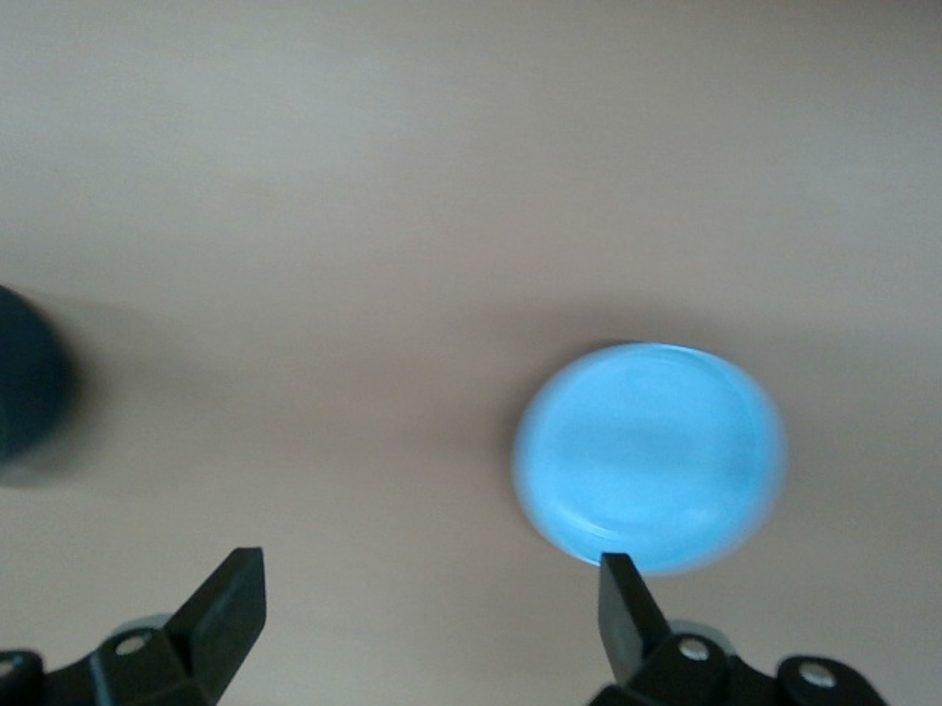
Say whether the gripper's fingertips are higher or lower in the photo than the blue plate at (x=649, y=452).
The gripper's fingertips are lower in the photo.
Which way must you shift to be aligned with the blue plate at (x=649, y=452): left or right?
Should be right.
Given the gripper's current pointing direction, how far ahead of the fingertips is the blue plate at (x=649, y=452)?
It's 0.301 metres.
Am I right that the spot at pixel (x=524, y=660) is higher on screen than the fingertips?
No.
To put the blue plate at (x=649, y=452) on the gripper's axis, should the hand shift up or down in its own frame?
You'd move down.
